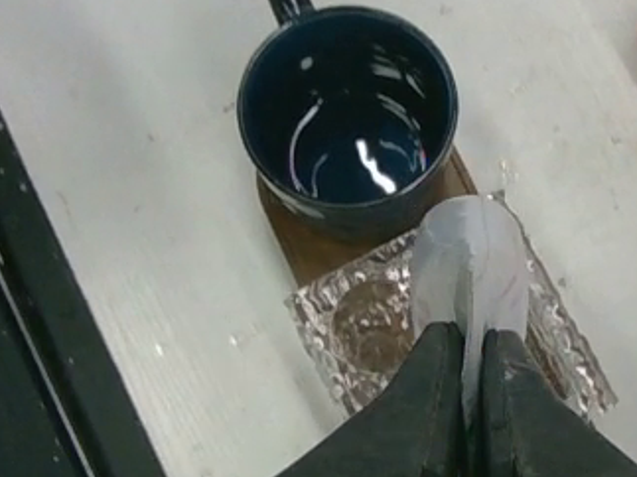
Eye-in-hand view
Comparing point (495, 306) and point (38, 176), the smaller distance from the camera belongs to point (495, 306).
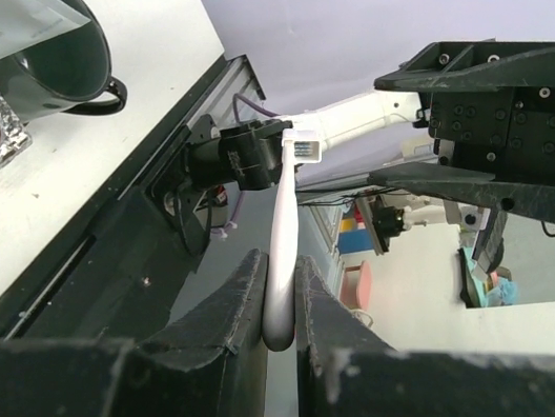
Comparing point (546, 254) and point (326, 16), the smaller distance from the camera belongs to point (326, 16).
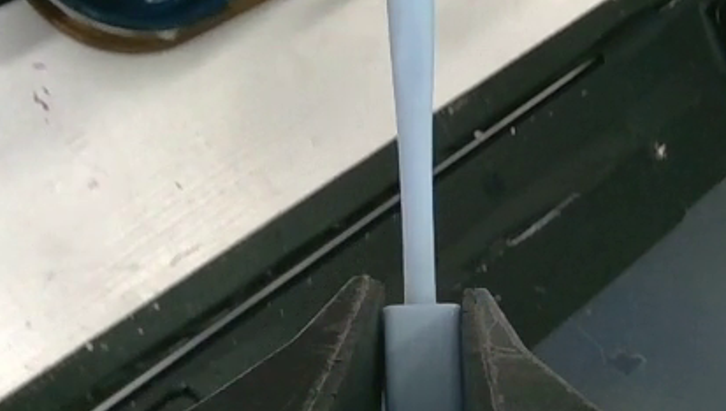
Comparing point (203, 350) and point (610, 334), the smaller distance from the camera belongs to point (203, 350).
